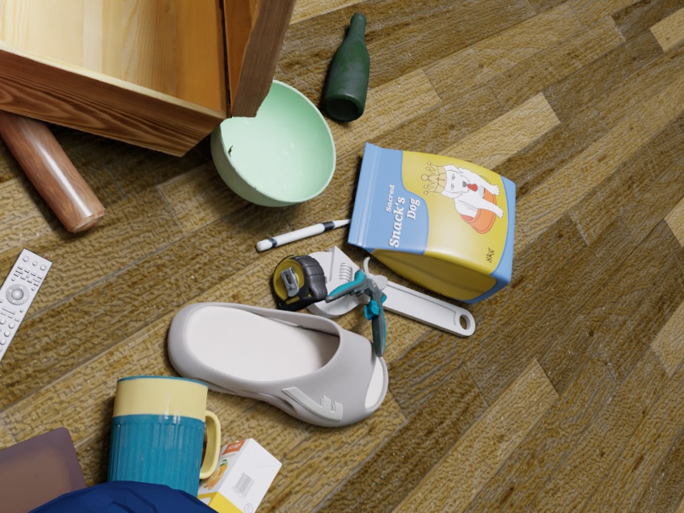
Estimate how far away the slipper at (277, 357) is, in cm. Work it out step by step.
Opposite edges: (171, 320), (386, 393)
True size parallel to the image plane ≈ 23.6 cm
Size in pixels = √((386 - 171)² + (393 - 320)²) = 227 px
Focal length ≈ 740 px
Distance from the camera = focal length · true size / size in pixels = 740 · 23.6 / 227 = 76.9 cm
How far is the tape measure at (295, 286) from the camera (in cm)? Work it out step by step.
Opposite edges: (270, 283), (326, 283)
True size parallel to the image plane ≈ 6.1 cm
Size in pixels = 326 - 270 = 56 px
Distance from the camera = focal length · true size / size in pixels = 740 · 6.1 / 56 = 80.6 cm
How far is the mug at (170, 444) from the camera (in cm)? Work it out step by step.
Opposite edges: (165, 376), (165, 485)
True size parallel to the image plane ≈ 9.9 cm
Size in pixels = 485 - 376 = 109 px
Distance from the camera = focal length · true size / size in pixels = 740 · 9.9 / 109 = 67.2 cm
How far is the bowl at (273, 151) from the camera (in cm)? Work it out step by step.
Opposite edges: (229, 188), (322, 114)
True size parallel to the image plane ≈ 13.5 cm
Size in pixels = √((322 - 229)² + (188 - 114)²) = 119 px
Distance from the camera = focal length · true size / size in pixels = 740 · 13.5 / 119 = 83.9 cm
